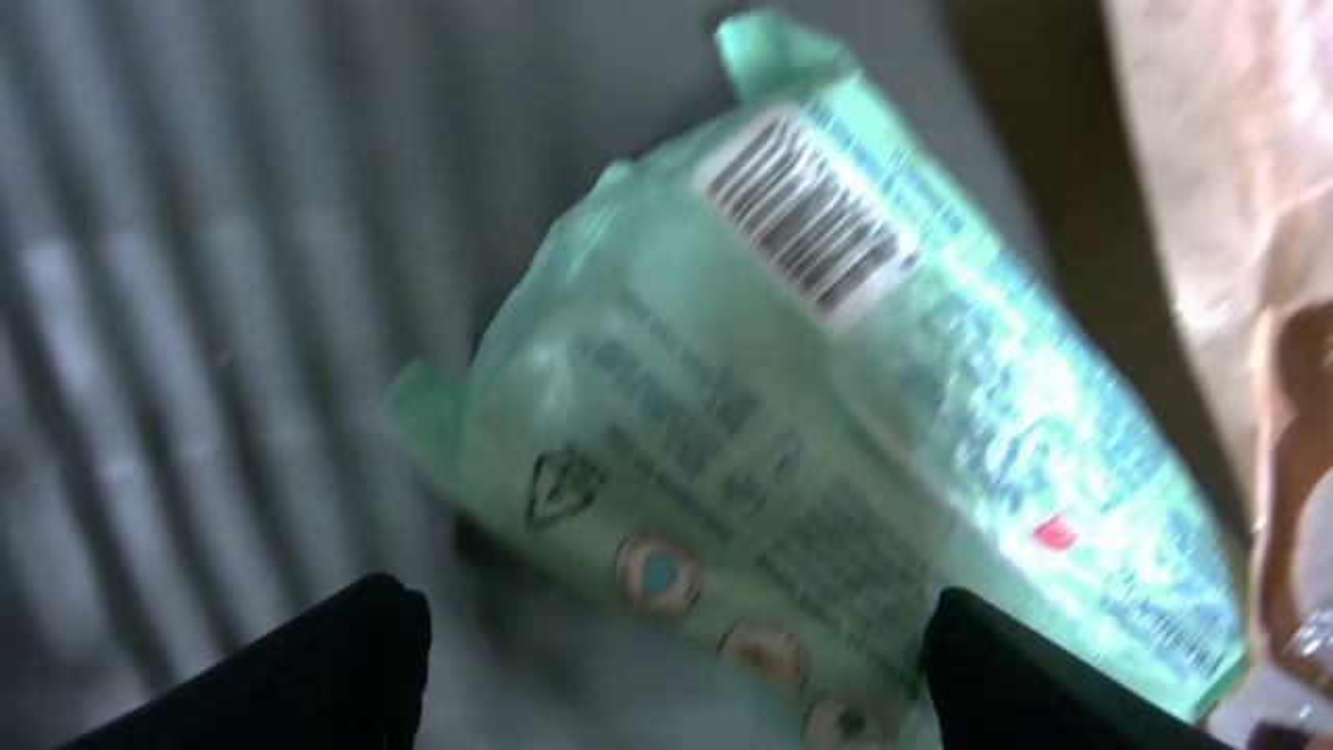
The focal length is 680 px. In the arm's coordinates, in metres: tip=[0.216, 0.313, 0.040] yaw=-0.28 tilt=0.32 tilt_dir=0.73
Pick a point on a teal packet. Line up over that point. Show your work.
Teal packet: pixel (788, 423)
Going straight down, the gripper lands at: (662, 616)
Offset right in the image ≈ 0.016 m
Offset up in the image ≈ 0.027 m
Image right, in the arm's axes = (cos(yaw), sin(yaw)) = (cos(-0.28), sin(-0.28)) = (0.961, -0.276)
Image up, in the arm's axes = (-sin(yaw), cos(yaw)) = (0.276, 0.961)
Move = offset right × image right + offset up × image up = 0.016 × (0.961, -0.276) + 0.027 × (0.276, 0.961) = (0.023, 0.022) m
New position = tip + move = (0.216, 0.313) + (0.023, 0.022) = (0.239, 0.335) m
Length of the move = √(0.023² + 0.022²) = 0.032 m
Lined up before the move (within 0.02 m)? 0.032 ≥ 0.02, so no
